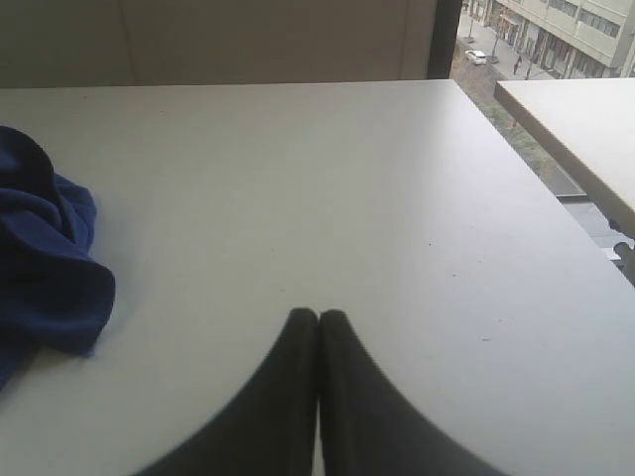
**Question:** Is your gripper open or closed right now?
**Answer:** It looks closed.

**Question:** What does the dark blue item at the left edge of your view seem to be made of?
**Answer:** It seems to be made of soft fabric.

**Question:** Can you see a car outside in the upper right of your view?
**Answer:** Yes, there is a light-coloured car outside in the upper right.

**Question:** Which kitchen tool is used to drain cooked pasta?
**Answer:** A colander

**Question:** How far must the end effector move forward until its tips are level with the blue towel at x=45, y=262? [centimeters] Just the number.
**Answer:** 19.1

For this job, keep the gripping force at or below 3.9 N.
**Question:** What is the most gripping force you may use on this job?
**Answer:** 3.9 N

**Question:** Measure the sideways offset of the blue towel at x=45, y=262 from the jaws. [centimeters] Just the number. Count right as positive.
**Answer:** -17.3

